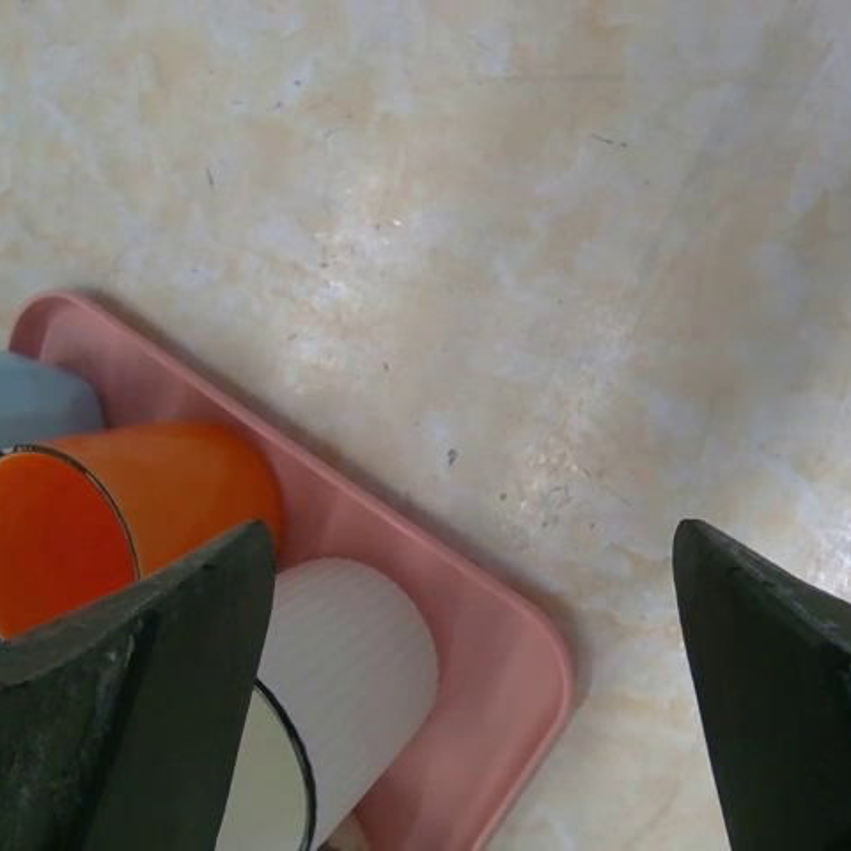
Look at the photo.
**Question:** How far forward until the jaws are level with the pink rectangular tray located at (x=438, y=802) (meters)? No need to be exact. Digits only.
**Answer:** 0.01

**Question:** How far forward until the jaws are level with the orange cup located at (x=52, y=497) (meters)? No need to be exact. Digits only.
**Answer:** 0.09

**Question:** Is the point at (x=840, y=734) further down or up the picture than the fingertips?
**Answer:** Down

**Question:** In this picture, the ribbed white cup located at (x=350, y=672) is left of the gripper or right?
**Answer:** left

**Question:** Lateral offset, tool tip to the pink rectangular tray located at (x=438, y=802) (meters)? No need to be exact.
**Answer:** left: 0.02

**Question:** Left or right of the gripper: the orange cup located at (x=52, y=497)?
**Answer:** left

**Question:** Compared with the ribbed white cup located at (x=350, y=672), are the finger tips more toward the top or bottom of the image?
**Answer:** Top

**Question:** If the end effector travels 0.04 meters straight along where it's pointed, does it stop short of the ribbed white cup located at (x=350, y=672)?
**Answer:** No

